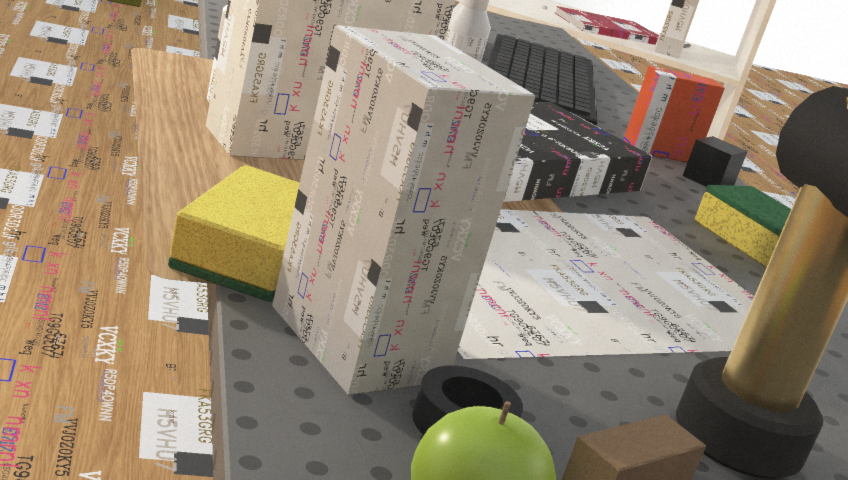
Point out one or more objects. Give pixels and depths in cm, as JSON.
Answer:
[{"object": "keyboard", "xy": [547, 74], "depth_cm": 123.9}]

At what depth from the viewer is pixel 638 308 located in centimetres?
73.3

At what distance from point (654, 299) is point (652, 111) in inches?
14.58

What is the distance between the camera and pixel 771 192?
3.614 m

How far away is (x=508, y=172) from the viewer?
0.528m

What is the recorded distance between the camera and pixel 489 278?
715 mm

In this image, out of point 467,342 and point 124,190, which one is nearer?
point 467,342

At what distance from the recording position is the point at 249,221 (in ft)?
2.015

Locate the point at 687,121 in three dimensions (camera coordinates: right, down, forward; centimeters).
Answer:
(26.9, -12.1, 108.8)

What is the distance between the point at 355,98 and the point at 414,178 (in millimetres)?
59

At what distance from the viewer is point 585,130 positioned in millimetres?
986

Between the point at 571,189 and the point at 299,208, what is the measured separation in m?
0.387

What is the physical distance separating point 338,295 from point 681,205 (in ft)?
1.680

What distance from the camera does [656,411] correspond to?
60.8cm

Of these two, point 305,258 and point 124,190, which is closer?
point 305,258

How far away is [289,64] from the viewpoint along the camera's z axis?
0.786 meters

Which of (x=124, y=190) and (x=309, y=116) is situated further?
(x=124, y=190)

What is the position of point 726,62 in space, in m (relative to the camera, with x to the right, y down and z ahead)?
(0.587, -0.345, 2.070)
